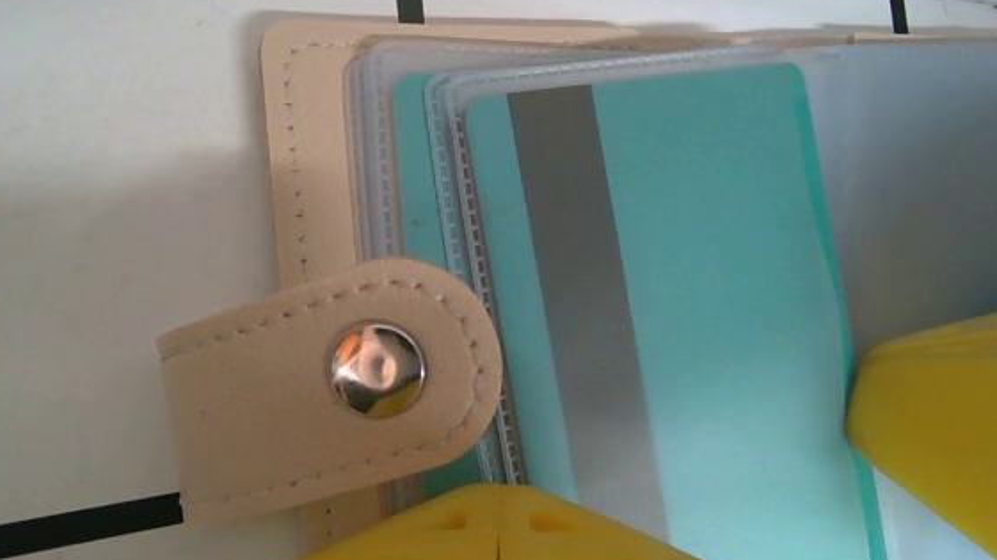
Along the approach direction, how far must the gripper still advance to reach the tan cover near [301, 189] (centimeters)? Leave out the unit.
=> 2.1
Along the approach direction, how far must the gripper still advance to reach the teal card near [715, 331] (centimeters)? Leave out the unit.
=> 2.1
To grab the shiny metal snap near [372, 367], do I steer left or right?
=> left
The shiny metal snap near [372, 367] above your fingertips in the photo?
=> yes
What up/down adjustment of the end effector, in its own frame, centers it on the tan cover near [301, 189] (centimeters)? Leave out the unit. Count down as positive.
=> -3.9
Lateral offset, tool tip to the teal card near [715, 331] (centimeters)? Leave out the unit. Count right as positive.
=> 3.2
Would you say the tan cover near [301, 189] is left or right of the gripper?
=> left
